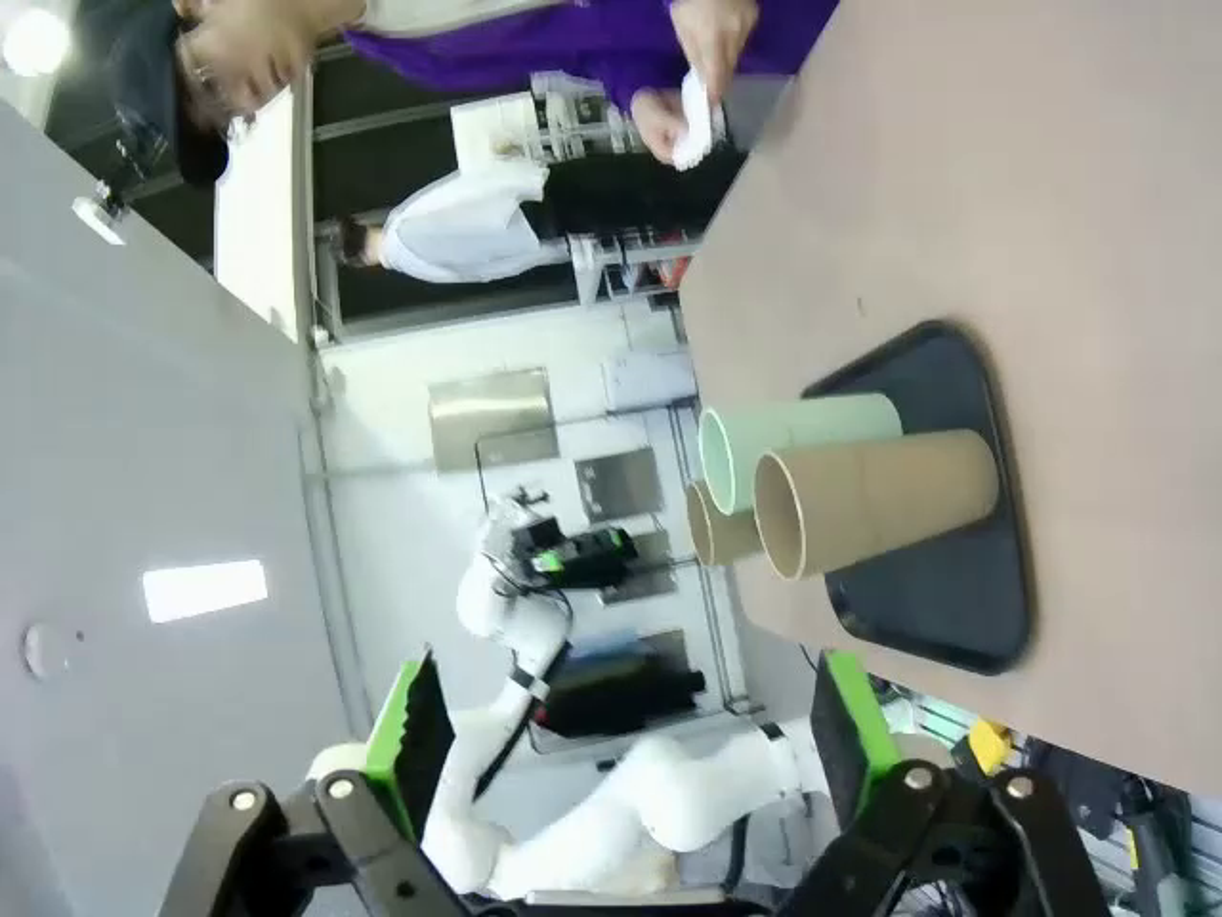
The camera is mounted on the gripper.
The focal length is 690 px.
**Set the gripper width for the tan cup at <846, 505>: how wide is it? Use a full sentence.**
The real-world width of the tan cup at <846, 505> is close to 7.1 centimetres.

